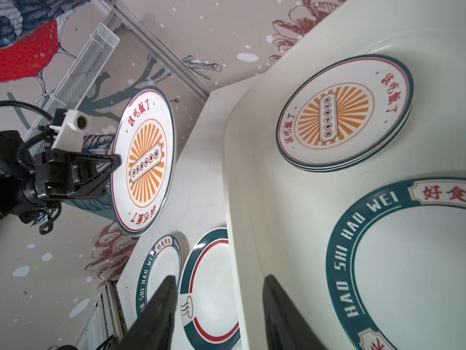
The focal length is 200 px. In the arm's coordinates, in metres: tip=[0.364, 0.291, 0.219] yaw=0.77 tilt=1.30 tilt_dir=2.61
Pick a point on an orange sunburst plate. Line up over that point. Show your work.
Orange sunburst plate: pixel (143, 161)
Where the gripper would land: (341, 320)
Error right in the picture: about -0.138 m
Error up in the picture: about 0.168 m
Picture right, in the arm's axes = (cos(yaw), sin(yaw)) = (cos(0.77), sin(0.77)) = (0.718, 0.696)
Picture up, in the arm's axes = (-sin(yaw), cos(yaw)) = (-0.696, 0.718)
Move = error right * picture right + error up * picture up = -0.138 * (0.718, 0.696) + 0.168 * (-0.696, 0.718) = (-0.216, 0.025) m
New position = tip + move = (0.364, 0.291) + (-0.216, 0.025) = (0.148, 0.316) m
Length of the move = sqrt((-0.216)^2 + 0.025^2) = 0.217 m
Lined up to begin with (within 0.02 m)? 0.217 >= 0.02, so no
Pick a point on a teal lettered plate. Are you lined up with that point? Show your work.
Teal lettered plate: pixel (340, 257)
Where the gripper would land: (341, 320)
Error right in the picture: about 0.018 m
Error up in the picture: about 0.053 m
Picture right, in the arm's axes = (cos(yaw), sin(yaw)) = (cos(0.77), sin(0.77)) = (0.718, 0.696)
Picture up, in the arm's axes = (-sin(yaw), cos(yaw)) = (-0.696, 0.718)
Move = error right * picture right + error up * picture up = 0.018 * (0.718, 0.696) + 0.053 * (-0.696, 0.718) = (-0.024, 0.051) m
New position = tip + move = (0.364, 0.291) + (-0.024, 0.051) = (0.340, 0.342) m
Length of the move = sqrt((-0.024)^2 + 0.051^2) = 0.056 m
Lined up (within 0.02 m)? 0.056 >= 0.02, so no
